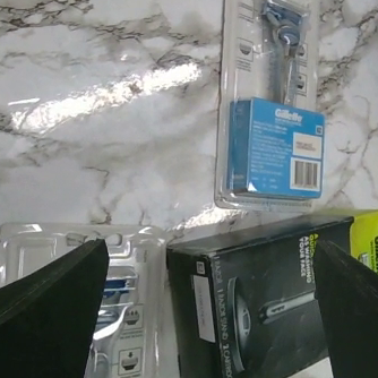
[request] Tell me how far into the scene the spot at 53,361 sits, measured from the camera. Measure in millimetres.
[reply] 108 millimetres
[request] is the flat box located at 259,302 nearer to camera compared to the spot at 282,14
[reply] yes
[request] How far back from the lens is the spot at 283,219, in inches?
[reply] 14 inches
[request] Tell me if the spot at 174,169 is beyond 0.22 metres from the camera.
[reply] yes
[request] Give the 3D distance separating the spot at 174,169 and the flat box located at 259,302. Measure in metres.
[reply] 0.11 metres
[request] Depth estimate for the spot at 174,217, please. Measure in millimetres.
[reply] 310 millimetres
